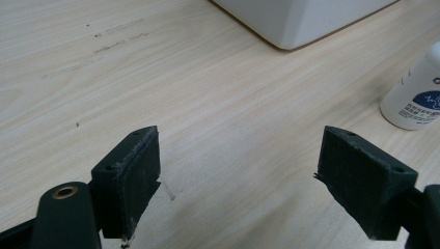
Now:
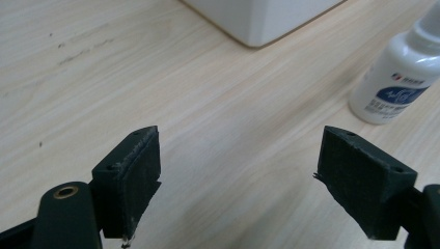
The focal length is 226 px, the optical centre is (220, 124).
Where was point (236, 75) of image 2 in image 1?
[268, 74]
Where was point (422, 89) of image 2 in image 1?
out of view
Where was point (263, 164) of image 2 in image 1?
[296, 159]
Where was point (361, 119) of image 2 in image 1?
[392, 125]
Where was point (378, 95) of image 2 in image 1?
[414, 100]
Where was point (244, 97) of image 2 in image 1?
[276, 95]
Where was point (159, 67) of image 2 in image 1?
[192, 62]
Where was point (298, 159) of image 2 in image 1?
hidden
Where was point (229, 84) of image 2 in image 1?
[262, 82]
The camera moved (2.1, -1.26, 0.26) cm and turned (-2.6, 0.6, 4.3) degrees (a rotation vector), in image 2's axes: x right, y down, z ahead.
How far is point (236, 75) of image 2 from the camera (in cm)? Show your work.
In image 1: (268, 74)
Lens distortion: small
Corrected for the turn = (268, 74) rotated by (2.6, -0.6, -4.3) degrees = (262, 60)
Disparity in x = 262 - 236 = 26 px
Pixels from centre = 262 - 220 = 42 px
Depth = (focal length * move right - pixels from centre * move ahead) / disparity = (226 * 2.1 - 42 * 0.26) / 26 = (474.6 - 10.92) / 26 = 463.68 / 26 = 17.8 cm
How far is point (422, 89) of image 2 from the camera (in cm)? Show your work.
In image 1: out of view, so can't triangulate
Estimated depth ~ 12.1 cm
